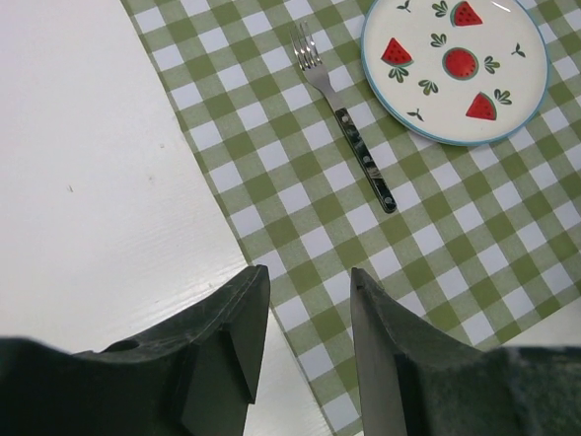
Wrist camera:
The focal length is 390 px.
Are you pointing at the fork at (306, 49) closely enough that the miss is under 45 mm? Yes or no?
no
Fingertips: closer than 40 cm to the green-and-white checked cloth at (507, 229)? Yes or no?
yes
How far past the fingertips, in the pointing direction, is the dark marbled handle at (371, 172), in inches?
Roughly 8.0 in.
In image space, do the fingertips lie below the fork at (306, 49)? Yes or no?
Yes.
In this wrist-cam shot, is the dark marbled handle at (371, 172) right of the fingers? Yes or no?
yes
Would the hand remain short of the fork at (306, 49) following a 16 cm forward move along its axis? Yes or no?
yes
